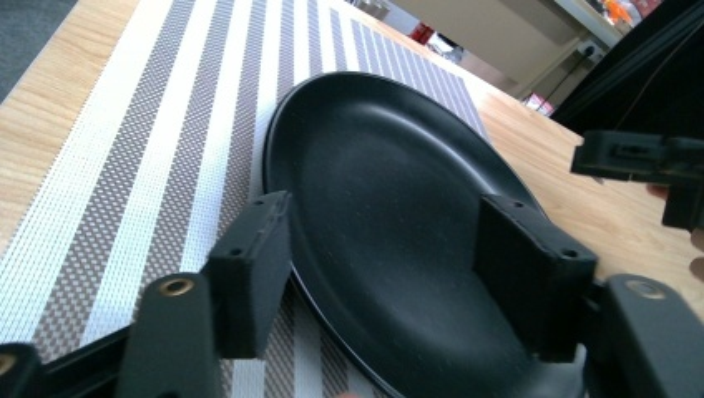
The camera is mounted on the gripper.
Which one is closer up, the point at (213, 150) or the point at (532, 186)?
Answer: The point at (213, 150).
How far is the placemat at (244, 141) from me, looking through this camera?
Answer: Approx. 18.2 centimetres.
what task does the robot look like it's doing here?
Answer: Probably picking up or placing a black plate
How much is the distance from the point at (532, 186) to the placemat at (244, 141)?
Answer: Approx. 28.2 centimetres.
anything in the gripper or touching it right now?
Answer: The jaws are around a black plate, but it's not clear whether they're touching it.
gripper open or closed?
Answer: Open, jaws wide apart
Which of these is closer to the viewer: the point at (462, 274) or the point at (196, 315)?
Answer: The point at (196, 315).
